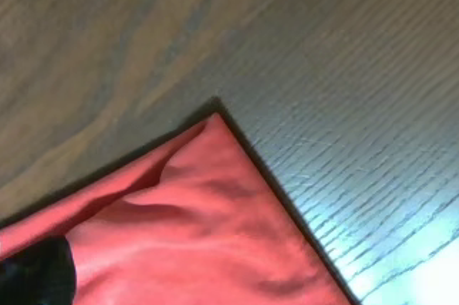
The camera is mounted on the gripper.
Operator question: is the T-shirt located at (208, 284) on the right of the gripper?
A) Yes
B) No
B) No
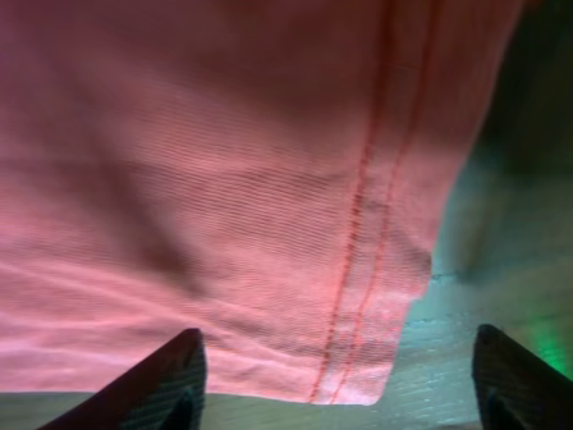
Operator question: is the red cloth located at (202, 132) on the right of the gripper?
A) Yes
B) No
B) No
